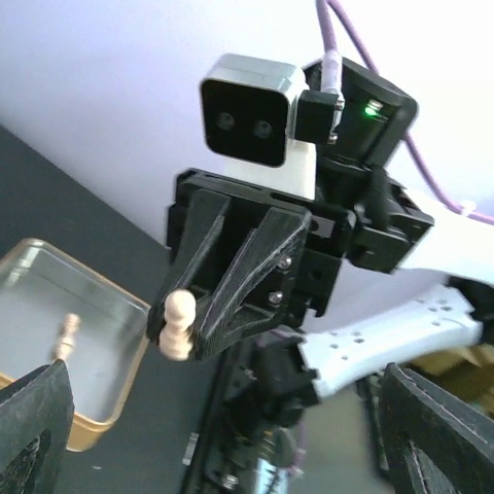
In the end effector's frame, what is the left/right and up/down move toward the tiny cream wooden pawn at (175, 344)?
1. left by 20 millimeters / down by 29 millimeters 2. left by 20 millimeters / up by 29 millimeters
1. left by 20 millimeters / down by 29 millimeters
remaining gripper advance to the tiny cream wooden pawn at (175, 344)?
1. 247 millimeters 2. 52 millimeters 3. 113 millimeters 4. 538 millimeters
2. 52 millimeters
